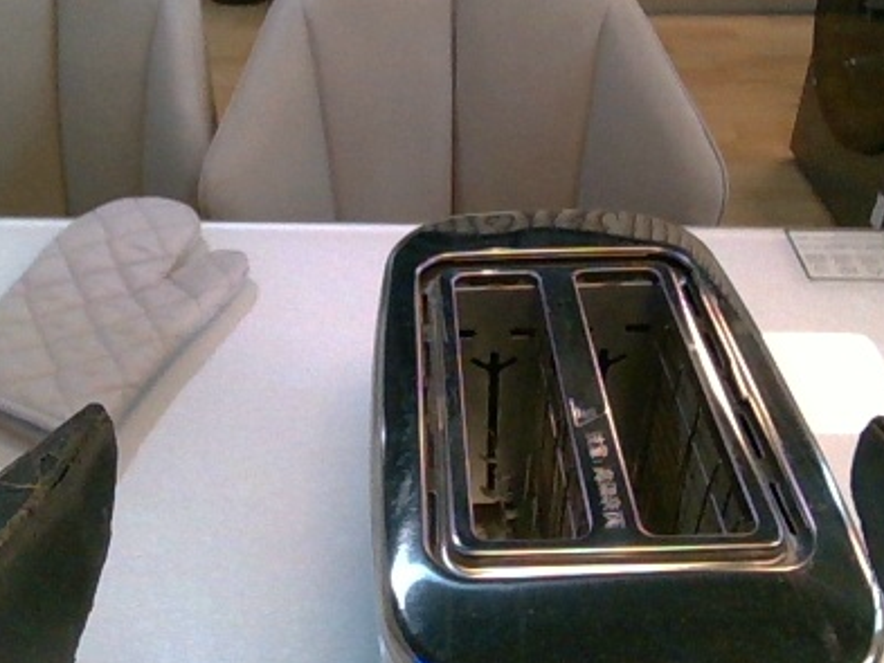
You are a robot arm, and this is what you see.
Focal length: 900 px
Along the gripper's pointing direction, how far is the fingertip plane from the toaster? Give it in centimetres. Round it.
10
Which way, and how far, should the hand shift sideways to be centered on the toaster? Give it in centimetres. Round it.
right by 5
How big a vertical shift, in the tool frame, aims the gripper at the toaster? Give it in centimetres. Round it.
down by 15
